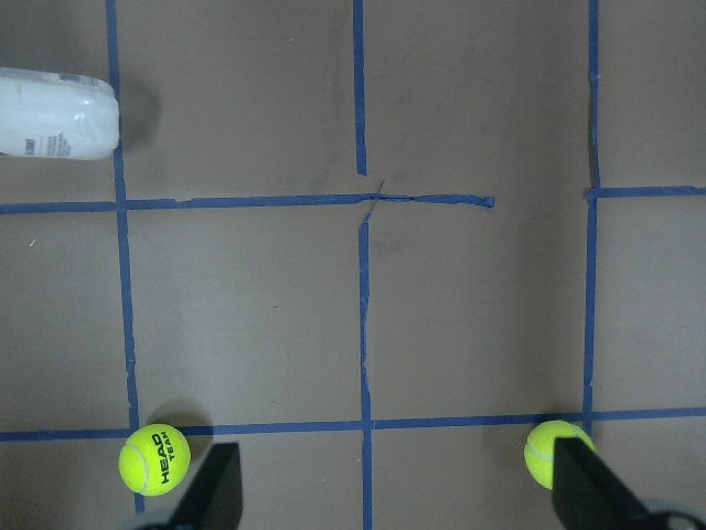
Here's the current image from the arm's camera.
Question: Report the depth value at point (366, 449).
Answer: 54.6 cm

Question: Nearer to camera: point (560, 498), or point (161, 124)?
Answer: point (560, 498)

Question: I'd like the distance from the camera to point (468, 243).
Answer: 53.0 cm

